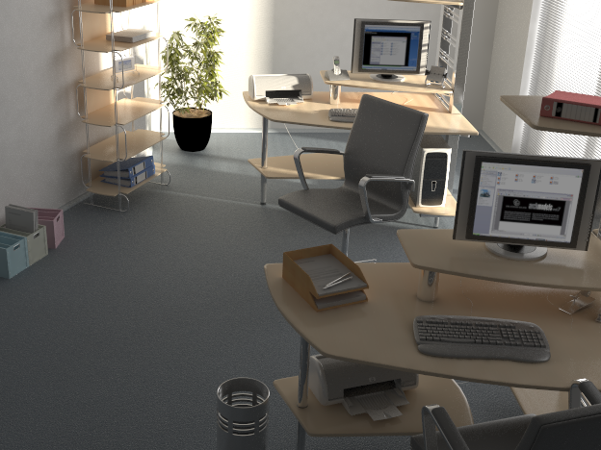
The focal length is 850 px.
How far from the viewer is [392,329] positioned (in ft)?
10.4

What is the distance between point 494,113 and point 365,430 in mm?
4787

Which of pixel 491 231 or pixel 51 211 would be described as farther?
pixel 51 211

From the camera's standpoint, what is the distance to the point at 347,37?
7421 mm

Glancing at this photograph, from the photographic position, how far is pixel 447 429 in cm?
258

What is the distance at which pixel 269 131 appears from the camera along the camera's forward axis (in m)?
7.67

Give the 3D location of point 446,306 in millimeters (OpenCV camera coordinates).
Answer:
(567, 316, 3350)

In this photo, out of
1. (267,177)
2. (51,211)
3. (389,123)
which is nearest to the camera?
(389,123)

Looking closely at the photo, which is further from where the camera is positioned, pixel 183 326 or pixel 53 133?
pixel 53 133

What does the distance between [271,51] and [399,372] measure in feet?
14.6

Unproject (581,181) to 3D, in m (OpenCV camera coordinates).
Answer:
(1.06, -0.17, 3.27)

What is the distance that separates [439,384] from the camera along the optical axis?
12.0 ft

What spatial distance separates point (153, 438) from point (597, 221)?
210 centimetres

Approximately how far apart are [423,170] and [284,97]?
111 cm

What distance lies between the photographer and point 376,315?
3.26 metres

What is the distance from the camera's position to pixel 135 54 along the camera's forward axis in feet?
21.0

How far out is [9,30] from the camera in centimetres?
503

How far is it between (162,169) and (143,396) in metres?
2.67

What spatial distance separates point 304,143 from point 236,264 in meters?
2.43

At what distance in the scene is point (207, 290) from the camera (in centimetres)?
491

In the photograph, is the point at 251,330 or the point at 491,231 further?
the point at 251,330

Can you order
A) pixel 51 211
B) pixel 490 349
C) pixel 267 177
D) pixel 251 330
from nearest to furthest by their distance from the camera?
1. pixel 490 349
2. pixel 251 330
3. pixel 51 211
4. pixel 267 177

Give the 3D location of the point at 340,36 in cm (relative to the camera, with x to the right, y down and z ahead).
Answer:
(35, -164, 741)
